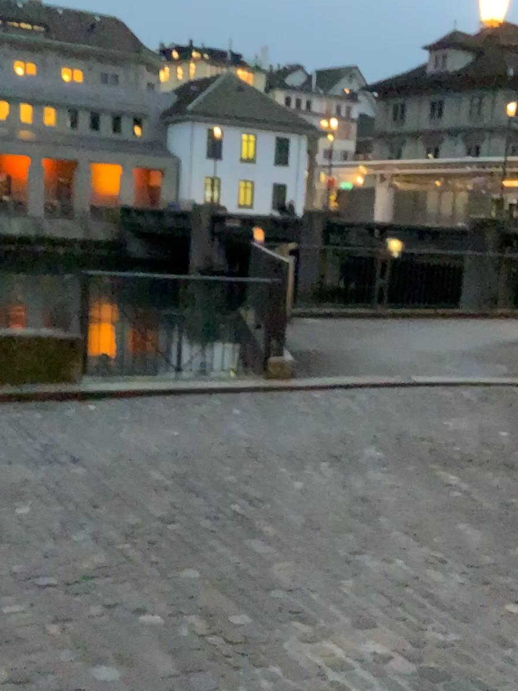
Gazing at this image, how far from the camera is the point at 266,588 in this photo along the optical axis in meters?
3.67

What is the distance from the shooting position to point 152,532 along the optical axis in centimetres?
432

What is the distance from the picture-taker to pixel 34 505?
469 cm

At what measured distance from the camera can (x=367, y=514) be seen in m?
4.84

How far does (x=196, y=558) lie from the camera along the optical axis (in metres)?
4.00

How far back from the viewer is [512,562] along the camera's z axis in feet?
13.6

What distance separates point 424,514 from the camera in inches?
193

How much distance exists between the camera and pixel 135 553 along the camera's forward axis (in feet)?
13.2
